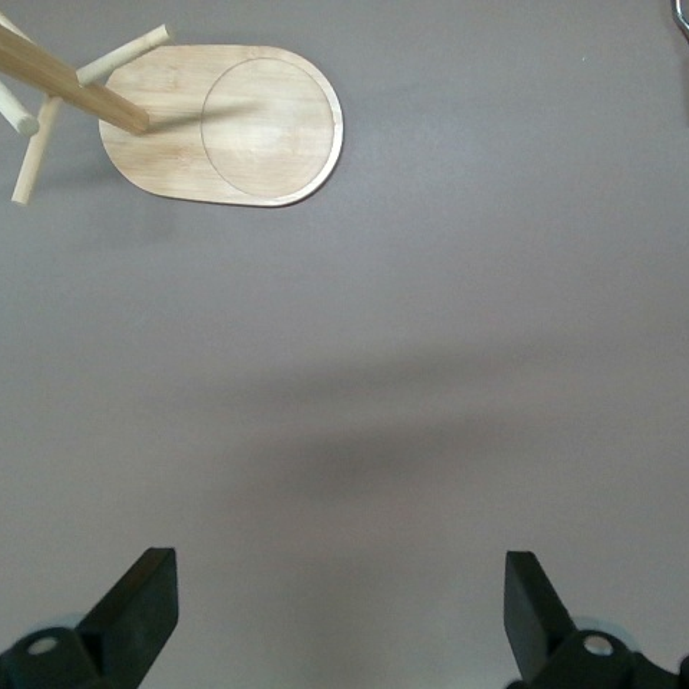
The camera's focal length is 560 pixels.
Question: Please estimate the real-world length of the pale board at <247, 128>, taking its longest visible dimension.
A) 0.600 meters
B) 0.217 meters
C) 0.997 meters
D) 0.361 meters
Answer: B)

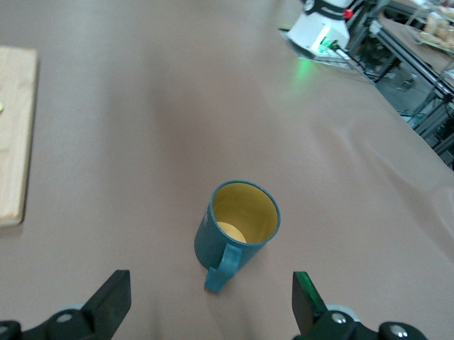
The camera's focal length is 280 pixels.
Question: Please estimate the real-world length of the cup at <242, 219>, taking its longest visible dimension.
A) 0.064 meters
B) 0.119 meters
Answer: B)

